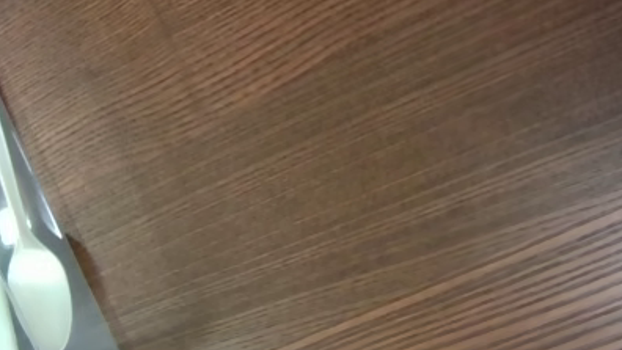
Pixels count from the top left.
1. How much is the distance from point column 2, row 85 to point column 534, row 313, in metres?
0.288 metres
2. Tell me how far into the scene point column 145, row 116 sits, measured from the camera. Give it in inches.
9.7 inches
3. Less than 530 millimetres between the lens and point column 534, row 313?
yes
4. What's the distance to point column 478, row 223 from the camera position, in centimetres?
25.0 centimetres
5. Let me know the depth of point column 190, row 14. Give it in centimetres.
23.7 centimetres
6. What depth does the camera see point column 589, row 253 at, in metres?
0.251 metres
